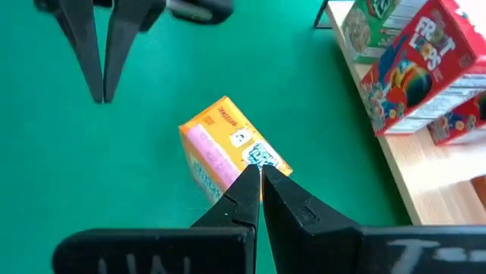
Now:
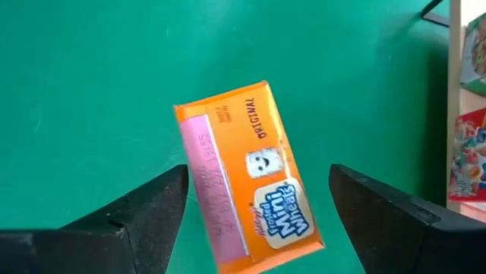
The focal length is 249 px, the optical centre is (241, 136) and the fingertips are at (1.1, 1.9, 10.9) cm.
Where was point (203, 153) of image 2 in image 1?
[205, 144]
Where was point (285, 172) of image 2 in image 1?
[254, 138]
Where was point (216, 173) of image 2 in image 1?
[217, 151]
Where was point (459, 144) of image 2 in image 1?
[367, 98]
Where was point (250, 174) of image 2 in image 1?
[235, 146]
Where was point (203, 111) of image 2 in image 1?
[196, 123]
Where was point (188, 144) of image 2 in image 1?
[195, 143]
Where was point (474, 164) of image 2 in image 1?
[378, 106]
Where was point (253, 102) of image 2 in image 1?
[222, 108]
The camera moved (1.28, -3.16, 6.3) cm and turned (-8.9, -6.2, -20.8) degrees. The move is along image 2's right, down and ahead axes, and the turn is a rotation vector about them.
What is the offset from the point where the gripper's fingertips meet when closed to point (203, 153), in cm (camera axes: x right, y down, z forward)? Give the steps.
Same point in image 1: (205, 144)
Lens distortion: small
Without the rotation = (205, 144) rotated by (8.9, 6.2, 20.8) degrees = (238, 98)
Shift in y = 98 - 153 = -55 px
Pixels from centre = 98 - 136 = -38 px
Depth = (focal length × move down - pixels from centre × move ahead) / shift = (249 × (-3.16) - (-38) × 6.3) / (-55) = (-786.84 - (-239.4)) / (-55) = -547.44 / (-55) = 10.0 cm
Right of the camera = (x - centre x) × depth / focal length = (203 - 241) × 10.0 / 249 = -1.5 cm
Down from the camera = (y - centre y) × depth / focal length = (153 - 136) × 10.0 / 249 = 0.7 cm
Offset = (right, down, depth) - fingertips = (-1.5, 0.7, 10.0) - (1.1, 1.9, 10.9) = (-2.6, -1.2, -0.9) cm
Between the fingers? maybe
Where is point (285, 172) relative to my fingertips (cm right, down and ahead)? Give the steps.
Same point in image 1: (254, 138)
Lens distortion: small
Without the rotation = (254, 138) rotated by (8.9, 6.2, 20.8) degrees = (286, 109)
Shift in y = 109 - 172 = -63 px
Pixels from centre = 109 - 136 = -27 px
Depth = (focal length × move down - pixels from centre × move ahead) / shift = (249 × (-3.16) - (-27) × 6.3) / (-63) = (-786.84 - (-170.1)) / (-63) = -616.74 / (-63) = 9.8 cm
Right of the camera = (x - centre x) × depth / focal length = (285 - 241) × 9.8 / 249 = 1.7 cm
Down from the camera = (y - centre y) × depth / focal length = (172 - 136) × 9.8 / 249 = 1.4 cm
Offset = (right, down, depth) - fingertips = (1.7, 1.4, 9.8) - (1.1, 1.9, 10.9) = (0.6, -0.5, -1.1) cm
Between the fingers? yes
